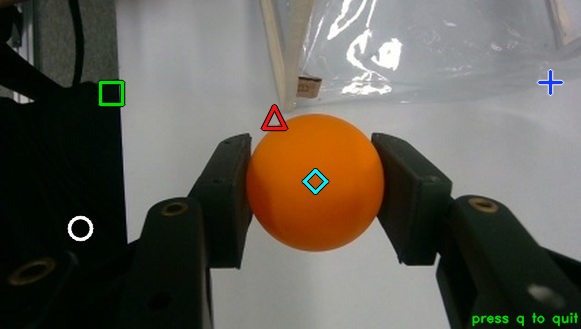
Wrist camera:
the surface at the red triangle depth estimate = 27.5 cm.
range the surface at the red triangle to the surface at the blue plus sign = 23.7 cm.
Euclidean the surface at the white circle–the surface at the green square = 18.0 cm.
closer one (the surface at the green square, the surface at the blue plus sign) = The surface at the blue plus sign.
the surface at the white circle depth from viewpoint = 36.6 cm.
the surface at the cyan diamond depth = 8.4 cm.
